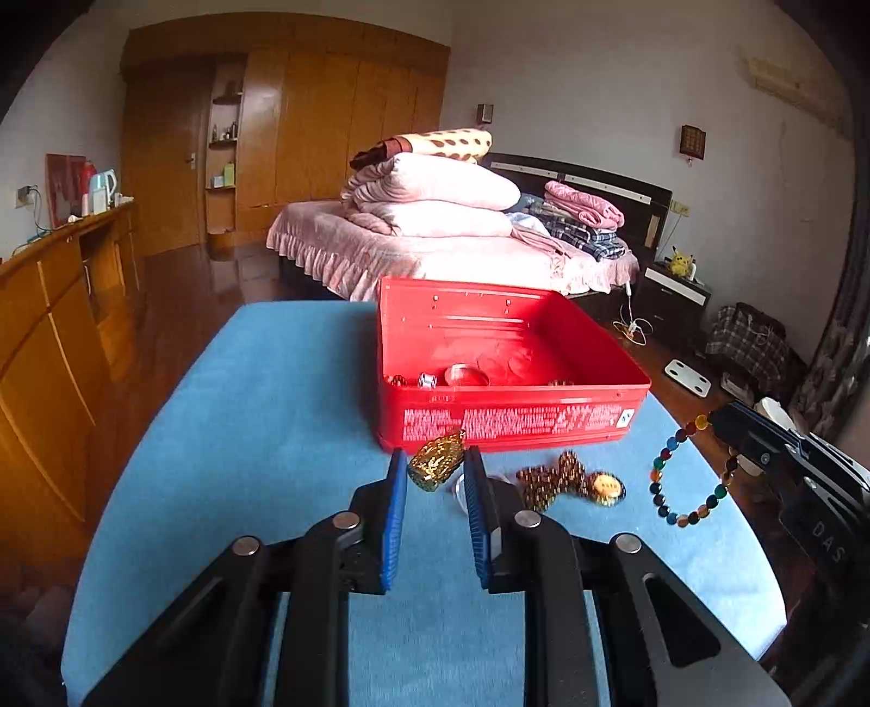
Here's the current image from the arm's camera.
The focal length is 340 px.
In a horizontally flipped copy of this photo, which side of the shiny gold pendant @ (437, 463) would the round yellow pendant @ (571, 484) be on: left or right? left
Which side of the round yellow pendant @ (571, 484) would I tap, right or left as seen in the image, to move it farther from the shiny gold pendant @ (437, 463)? left
